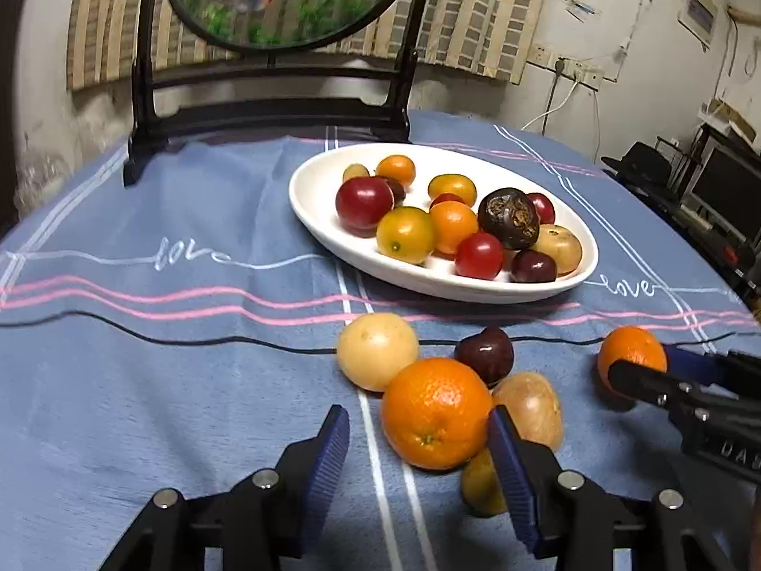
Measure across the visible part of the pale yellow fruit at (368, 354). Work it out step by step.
Real size ≈ 3.8 cm
Edges: (346, 376), (405, 320)
Size in the image = √((405 − 346)² + (376 − 320)²) = 81 px
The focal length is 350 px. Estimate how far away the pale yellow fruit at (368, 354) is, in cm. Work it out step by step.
Distance = focal length × real size / size in the image = 350 × 3.8 / 81 = 16.4 cm
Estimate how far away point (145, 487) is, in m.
0.097
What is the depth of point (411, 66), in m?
0.363
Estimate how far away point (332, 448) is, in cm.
9.6
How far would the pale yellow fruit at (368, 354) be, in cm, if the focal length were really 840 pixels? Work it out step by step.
Distance = focal length × real size / size in the image = 840 × 3.8 / 81 = 39.4 cm
